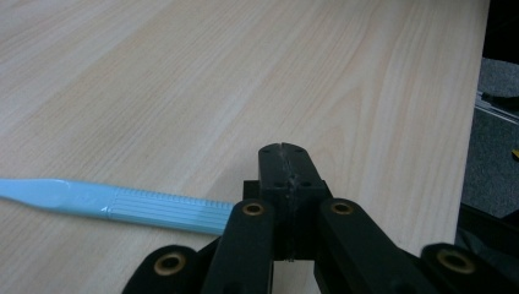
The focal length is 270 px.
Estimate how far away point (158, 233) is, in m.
0.101
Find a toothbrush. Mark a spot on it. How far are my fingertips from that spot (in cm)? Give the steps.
Where the fingertips would meet: at (282, 164), depth ≈ 11.4 cm
Toothbrush: at (72, 197), depth ≈ 9.8 cm
Ahead = object depth − fingertip depth = 9.8 − 11.4 = -1.6 cm
Right of the fingertips ≈ -7.9 cm
Down from the fingertips ≈ 1.1 cm
Distance = √(ahead² + right² + down²) = √((-1.6)² + (-7.9)² + 1.1²) = 8.1 cm
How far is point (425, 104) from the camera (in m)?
0.145
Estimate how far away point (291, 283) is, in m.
0.096
